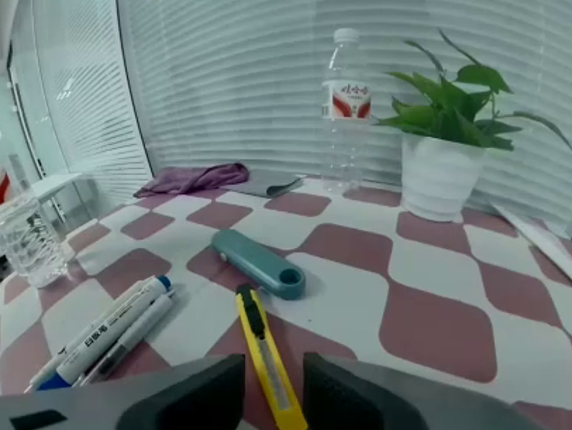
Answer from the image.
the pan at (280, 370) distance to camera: not visible
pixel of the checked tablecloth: (448, 330)
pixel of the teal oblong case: (258, 262)
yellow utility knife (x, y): (268, 372)
